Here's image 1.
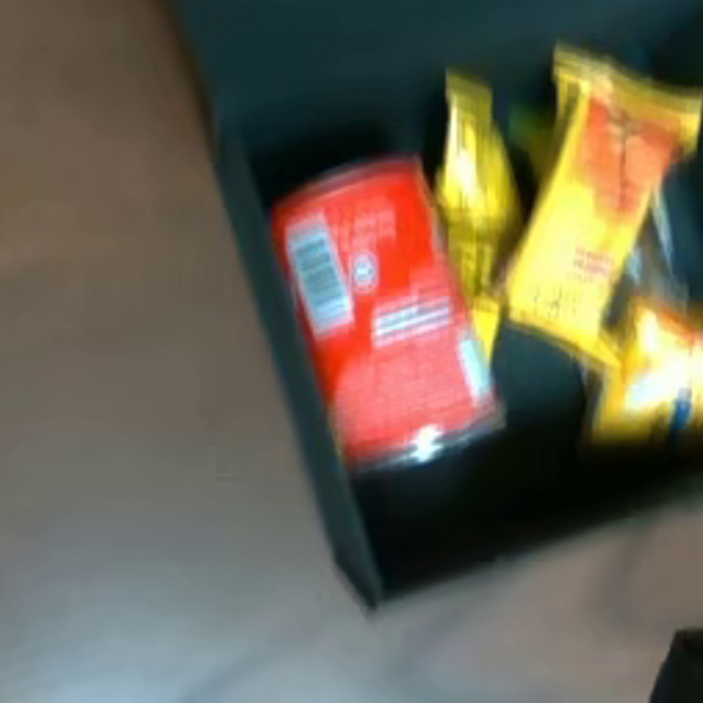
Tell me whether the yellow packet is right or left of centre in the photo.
right
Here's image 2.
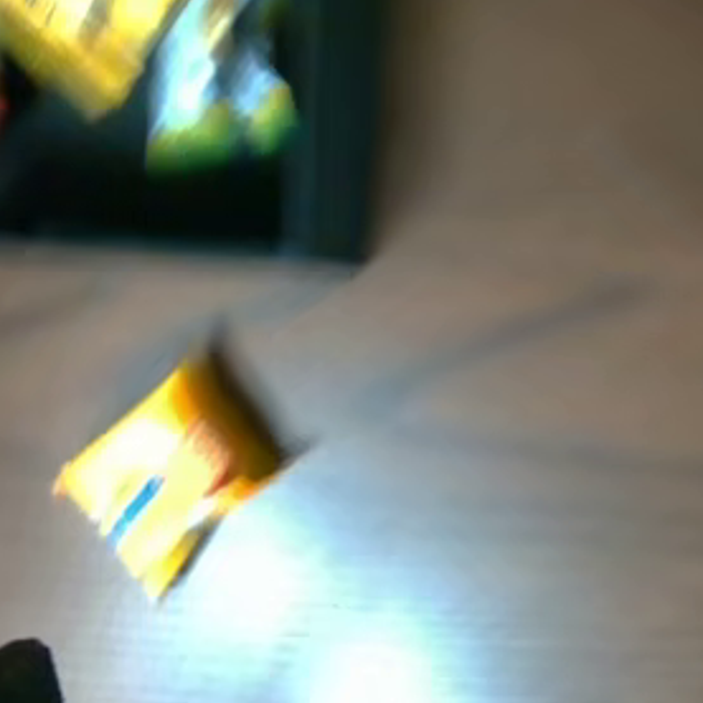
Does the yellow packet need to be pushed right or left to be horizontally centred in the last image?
right
